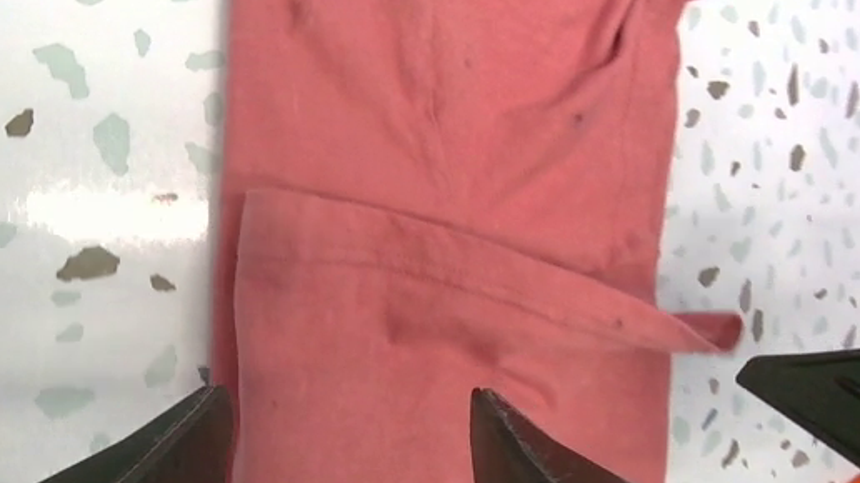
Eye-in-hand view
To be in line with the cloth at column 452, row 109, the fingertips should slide 39 mm to the right.
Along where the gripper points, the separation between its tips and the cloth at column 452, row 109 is 164 mm.
